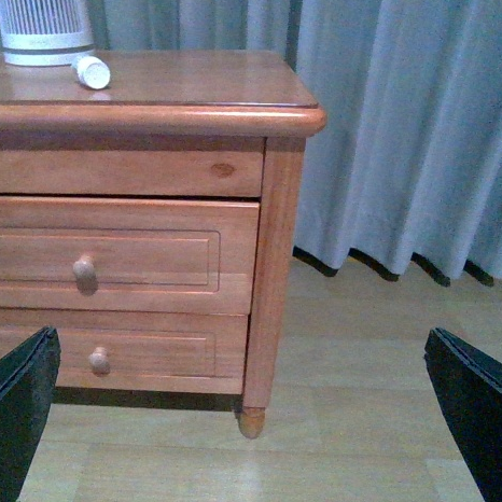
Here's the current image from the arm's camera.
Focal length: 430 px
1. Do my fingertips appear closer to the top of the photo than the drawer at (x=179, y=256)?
no
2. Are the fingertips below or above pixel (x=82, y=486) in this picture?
above
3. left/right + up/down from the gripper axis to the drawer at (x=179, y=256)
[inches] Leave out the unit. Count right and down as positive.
(-1.5, 7.0)
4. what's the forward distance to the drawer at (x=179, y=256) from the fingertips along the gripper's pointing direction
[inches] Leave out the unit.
13.0
